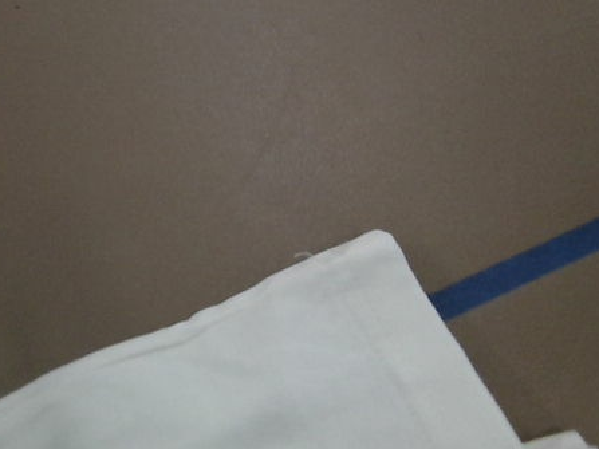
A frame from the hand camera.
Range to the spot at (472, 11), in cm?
about 25.8 cm

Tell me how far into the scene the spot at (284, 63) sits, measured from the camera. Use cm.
about 24.5 cm

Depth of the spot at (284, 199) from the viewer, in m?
about 0.218 m

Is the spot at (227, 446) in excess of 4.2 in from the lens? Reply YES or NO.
YES

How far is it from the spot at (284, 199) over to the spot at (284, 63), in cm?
about 6.1 cm

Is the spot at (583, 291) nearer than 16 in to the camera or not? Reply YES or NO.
YES

